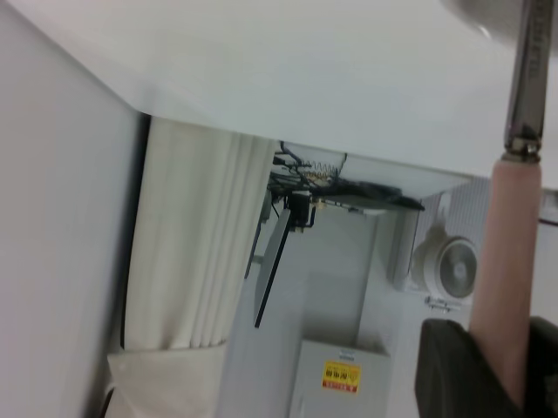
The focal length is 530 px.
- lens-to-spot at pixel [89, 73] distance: 24 inches.
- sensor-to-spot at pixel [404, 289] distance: 99 inches.
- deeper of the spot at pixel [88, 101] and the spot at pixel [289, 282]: The spot at pixel [289, 282].
